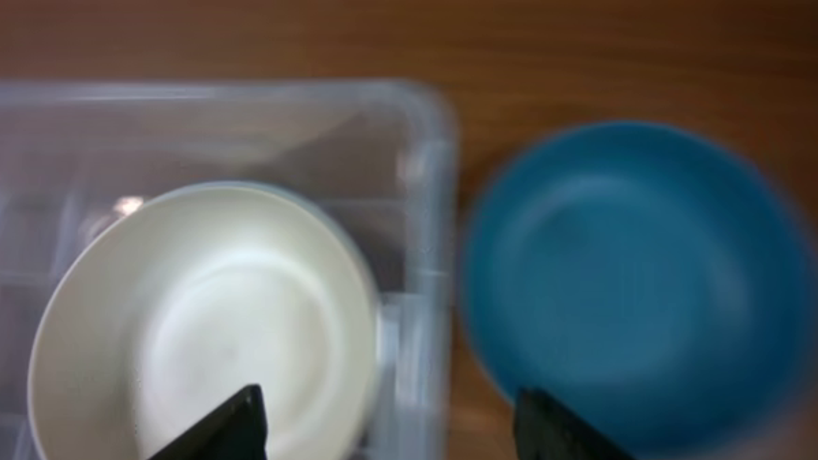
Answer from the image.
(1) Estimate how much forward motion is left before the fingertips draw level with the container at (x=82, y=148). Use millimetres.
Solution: 199 millimetres
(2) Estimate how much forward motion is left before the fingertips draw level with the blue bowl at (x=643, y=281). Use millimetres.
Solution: 198 millimetres
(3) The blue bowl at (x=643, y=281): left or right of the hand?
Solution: right
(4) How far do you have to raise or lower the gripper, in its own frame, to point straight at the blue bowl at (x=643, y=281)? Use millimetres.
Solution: down 80 millimetres
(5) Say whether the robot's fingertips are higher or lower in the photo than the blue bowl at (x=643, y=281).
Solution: lower
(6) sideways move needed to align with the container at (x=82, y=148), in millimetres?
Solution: left 200 millimetres
